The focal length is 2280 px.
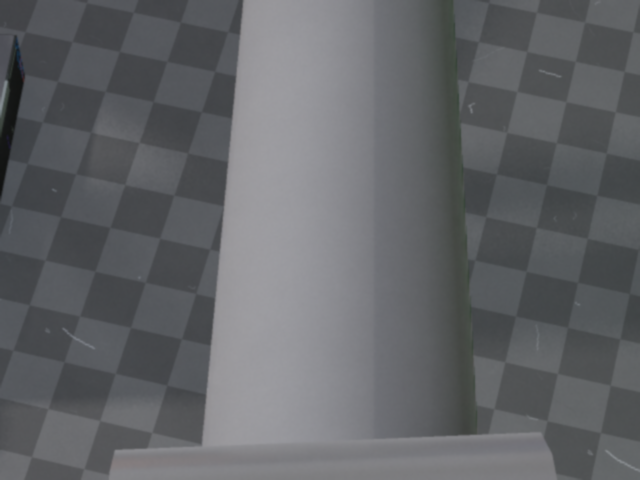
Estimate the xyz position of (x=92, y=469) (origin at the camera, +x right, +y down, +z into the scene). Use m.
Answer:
(-0.080, 0.081, 0.800)

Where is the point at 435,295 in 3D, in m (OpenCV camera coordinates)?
(0.022, 0.011, 0.436)

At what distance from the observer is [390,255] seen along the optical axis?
1.436 ft

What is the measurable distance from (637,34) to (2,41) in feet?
0.808

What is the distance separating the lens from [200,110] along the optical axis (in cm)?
87.5

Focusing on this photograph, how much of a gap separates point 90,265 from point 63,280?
1.1 centimetres

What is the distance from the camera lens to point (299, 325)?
0.419 metres

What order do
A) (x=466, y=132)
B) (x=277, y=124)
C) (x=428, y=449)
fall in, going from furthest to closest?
(x=466, y=132) → (x=277, y=124) → (x=428, y=449)

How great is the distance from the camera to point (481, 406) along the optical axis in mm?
812

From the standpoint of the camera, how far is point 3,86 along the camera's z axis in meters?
0.845

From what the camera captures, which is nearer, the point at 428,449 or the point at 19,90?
the point at 428,449

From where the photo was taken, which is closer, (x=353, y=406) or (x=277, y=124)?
(x=353, y=406)

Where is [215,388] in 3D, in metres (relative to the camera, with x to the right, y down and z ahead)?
(-0.019, 0.028, 0.424)

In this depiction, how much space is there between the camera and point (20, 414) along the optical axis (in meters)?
0.811

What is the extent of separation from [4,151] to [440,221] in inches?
16.50

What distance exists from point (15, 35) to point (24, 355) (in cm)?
12.4

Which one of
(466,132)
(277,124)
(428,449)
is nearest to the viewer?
(428,449)

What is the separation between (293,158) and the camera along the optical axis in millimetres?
466

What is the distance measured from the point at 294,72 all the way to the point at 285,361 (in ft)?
0.330

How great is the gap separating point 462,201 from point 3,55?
15.67 inches

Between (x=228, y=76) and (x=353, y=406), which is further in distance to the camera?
(x=228, y=76)

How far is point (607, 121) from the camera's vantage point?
0.873 meters

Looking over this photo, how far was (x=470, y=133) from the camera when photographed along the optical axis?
34.25 inches
